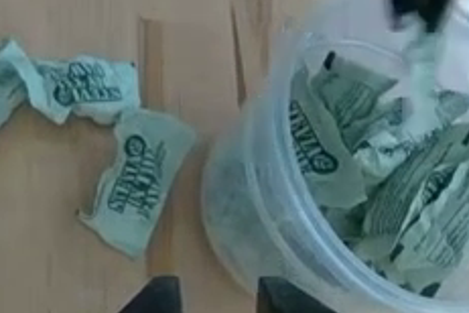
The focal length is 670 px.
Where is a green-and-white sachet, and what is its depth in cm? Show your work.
Position in the image: (155, 139)
Edges: (105, 240), (164, 115)
Apparent size = sqrt((164 - 105)^2 + (240 - 115)^2) = 138 px
Real size: about 5.2 cm
Distance from the camera = focal length * real size / apparent size = 670 * 5.2 / 138 = 25.2 cm
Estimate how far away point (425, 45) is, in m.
0.222
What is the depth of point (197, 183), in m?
0.259
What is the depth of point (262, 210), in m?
0.198
